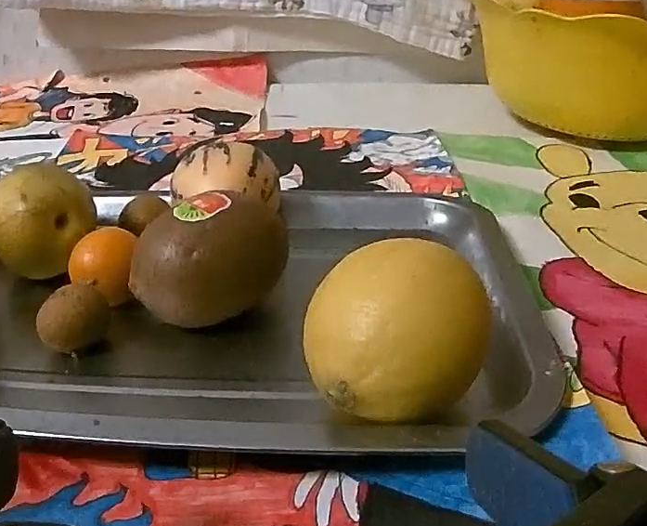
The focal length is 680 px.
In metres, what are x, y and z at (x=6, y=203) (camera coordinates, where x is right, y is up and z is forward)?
(-0.137, 0.026, 0.278)

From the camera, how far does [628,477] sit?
3.48 inches

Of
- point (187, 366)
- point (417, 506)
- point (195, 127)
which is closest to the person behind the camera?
point (417, 506)

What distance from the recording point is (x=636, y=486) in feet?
0.278

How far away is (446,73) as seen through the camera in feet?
2.028

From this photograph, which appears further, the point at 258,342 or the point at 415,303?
the point at 258,342

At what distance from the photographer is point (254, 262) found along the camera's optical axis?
25.8cm

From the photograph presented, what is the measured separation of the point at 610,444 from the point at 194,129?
404 mm

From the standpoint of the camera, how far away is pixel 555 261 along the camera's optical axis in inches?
12.80

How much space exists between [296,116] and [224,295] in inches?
12.44

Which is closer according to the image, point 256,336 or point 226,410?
point 226,410

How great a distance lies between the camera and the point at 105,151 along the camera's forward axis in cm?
46.4

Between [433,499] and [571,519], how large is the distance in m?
0.118

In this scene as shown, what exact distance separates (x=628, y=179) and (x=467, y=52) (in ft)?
0.731

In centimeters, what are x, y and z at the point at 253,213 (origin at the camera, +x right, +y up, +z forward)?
(-2.6, 1.9, 26.2)

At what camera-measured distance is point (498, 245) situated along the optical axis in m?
0.301

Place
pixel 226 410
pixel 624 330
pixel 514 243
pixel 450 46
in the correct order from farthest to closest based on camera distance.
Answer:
1. pixel 450 46
2. pixel 514 243
3. pixel 624 330
4. pixel 226 410

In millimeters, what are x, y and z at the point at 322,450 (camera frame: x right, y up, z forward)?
(0, -52, 189)

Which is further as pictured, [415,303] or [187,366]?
[187,366]

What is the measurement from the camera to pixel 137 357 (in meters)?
0.257

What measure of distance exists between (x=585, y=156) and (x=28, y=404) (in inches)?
15.54

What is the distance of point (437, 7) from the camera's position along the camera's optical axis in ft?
1.861

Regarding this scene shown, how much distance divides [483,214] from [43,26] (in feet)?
1.488
